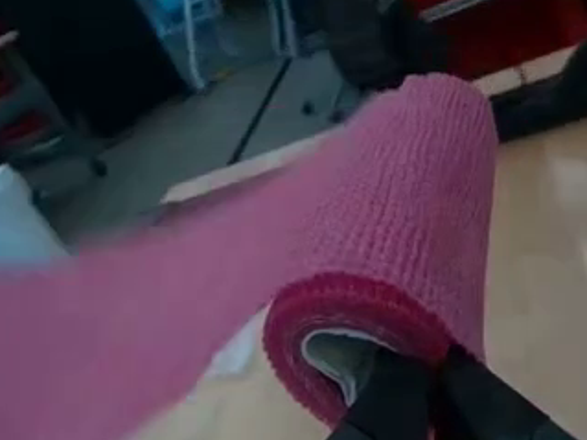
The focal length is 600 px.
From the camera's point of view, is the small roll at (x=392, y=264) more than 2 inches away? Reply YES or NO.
YES
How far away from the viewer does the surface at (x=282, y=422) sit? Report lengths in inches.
It's roughly 15.1 inches from the lens.
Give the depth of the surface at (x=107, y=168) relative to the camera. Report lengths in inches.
About 168.2 inches from the camera.
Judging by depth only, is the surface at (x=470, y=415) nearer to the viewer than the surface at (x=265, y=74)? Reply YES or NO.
YES
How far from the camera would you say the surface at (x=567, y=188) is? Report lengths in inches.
About 17.7 inches from the camera.
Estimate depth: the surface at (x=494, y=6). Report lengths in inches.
It's about 68.2 inches away.
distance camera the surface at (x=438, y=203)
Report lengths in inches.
It's about 4.7 inches away.
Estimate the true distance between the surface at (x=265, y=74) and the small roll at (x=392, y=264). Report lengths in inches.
Estimated: 181.2 inches.
